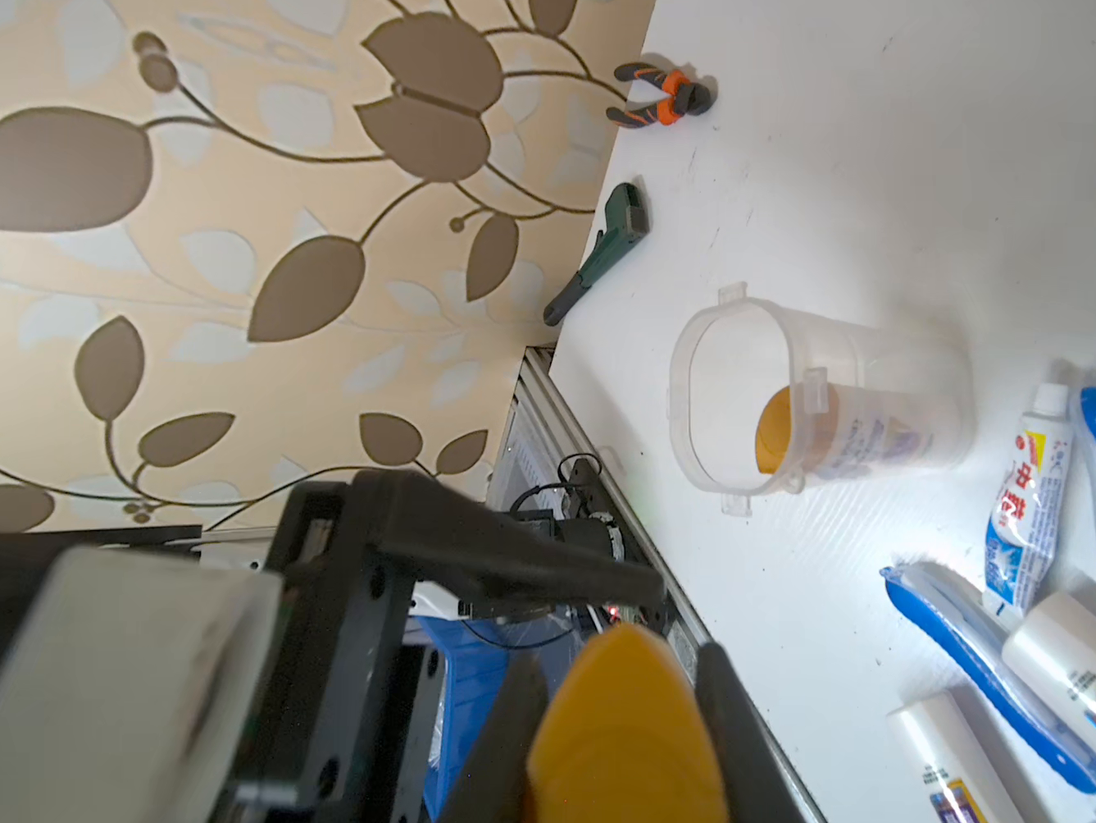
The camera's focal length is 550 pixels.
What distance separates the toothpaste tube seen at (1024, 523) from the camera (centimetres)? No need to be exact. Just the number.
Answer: 25
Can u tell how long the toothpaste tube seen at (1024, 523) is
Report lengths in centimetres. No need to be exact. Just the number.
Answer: 10
